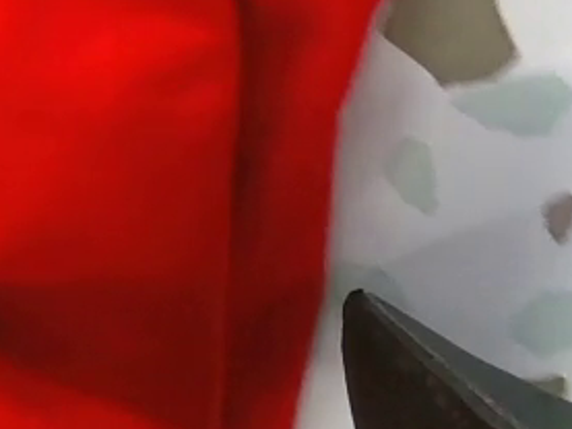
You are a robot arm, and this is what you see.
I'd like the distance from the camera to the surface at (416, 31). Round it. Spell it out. five inches
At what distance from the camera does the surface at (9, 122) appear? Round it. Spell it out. five inches
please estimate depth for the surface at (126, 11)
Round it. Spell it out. five inches
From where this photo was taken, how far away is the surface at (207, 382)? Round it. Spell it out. six inches
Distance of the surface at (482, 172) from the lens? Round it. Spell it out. six inches
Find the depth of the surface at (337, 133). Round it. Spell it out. five inches
